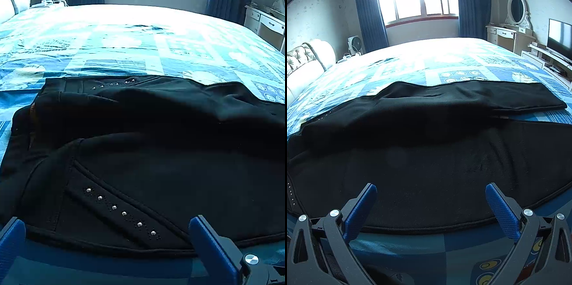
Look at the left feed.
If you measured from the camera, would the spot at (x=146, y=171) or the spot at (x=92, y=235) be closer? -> The spot at (x=92, y=235).
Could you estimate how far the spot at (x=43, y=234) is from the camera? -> 0.156 meters.
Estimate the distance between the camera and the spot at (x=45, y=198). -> 0.173 meters.
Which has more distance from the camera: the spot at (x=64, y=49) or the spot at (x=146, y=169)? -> The spot at (x=64, y=49).
